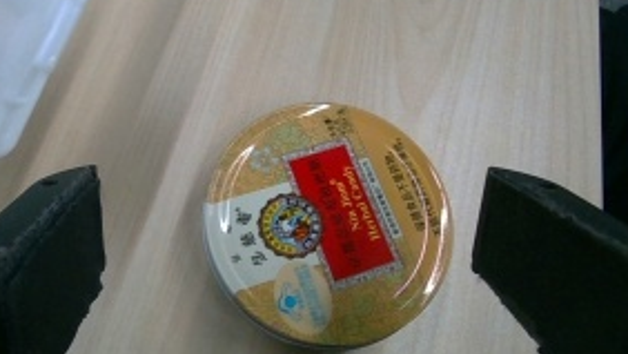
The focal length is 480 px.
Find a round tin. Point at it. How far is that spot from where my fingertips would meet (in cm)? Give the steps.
Where the fingertips would meet: pixel (291, 190), depth ≈ 11.2 cm
Round tin: pixel (328, 212), depth ≈ 13.5 cm
Forward = object depth - fingertip depth = 13.5 - 11.2 = 2.3 cm
Right of the fingertips ≈ 1.3 cm
Down from the fingertips ≈ 0.8 cm
Total distance = √(forward² + right² + down²) = √(2.3² + 1.3² + 0.8²) = 2.8 cm
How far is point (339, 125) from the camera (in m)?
0.145
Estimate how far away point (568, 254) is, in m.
0.073
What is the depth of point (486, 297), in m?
0.152
